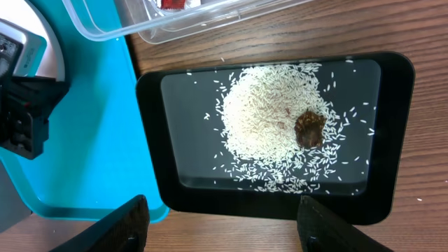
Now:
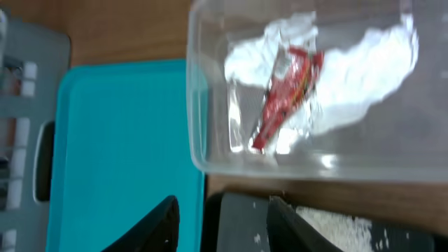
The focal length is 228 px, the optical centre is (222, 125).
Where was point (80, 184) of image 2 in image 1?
hidden
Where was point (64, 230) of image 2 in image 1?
[23, 164]
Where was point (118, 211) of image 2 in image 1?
[65, 130]
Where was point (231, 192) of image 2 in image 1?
[168, 76]
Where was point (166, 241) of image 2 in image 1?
on the gripper
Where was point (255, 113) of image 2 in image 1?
out of view
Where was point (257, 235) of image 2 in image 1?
[206, 113]
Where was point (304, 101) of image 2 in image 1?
out of view
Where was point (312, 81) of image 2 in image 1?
out of view
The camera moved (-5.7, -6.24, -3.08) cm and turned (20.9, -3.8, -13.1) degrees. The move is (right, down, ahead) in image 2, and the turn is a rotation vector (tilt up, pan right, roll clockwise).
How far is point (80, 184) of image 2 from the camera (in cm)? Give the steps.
In image 1: hidden, so can't triangulate
Estimated depth ≈ 41.1 cm
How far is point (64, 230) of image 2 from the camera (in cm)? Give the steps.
In image 1: (23, 164)
Lens distortion: small
With the camera's turn undone = (23, 164) rotated by (-20.9, 3.8, 13.1) degrees = (18, 204)
Parallax in x = 18 - 64 = -46 px
Pixels from centre = 18 - 222 = -204 px
Depth = (focal length · move right - pixels from centre · move ahead) / parallax = (228 · (-5.7) - (-204) · (-3.08)) / (-46) = (-1299.6 - 628.32) / (-46) = -1927.92 / (-46) = 41.9 cm
